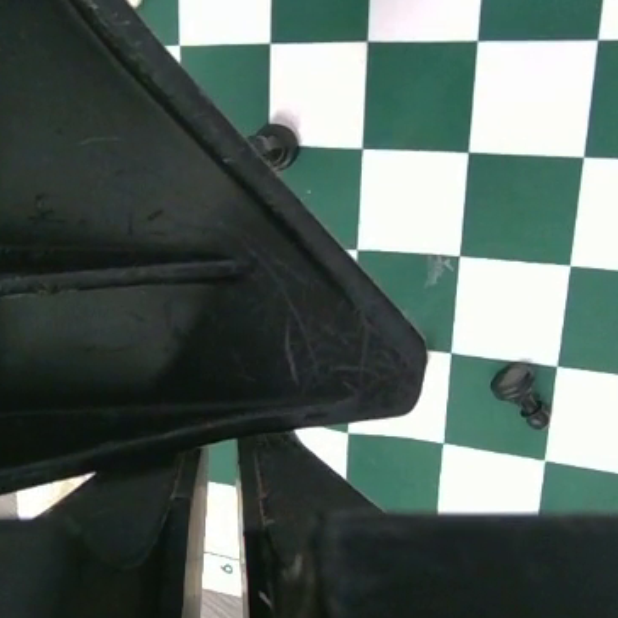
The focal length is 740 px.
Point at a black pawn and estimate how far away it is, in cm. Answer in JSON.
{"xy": [515, 381], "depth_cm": 26.4}
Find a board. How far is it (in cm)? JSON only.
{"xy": [610, 80], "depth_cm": 23.4}
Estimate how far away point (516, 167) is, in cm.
25.0
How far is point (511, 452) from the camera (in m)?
0.28
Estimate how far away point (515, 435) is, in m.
0.27
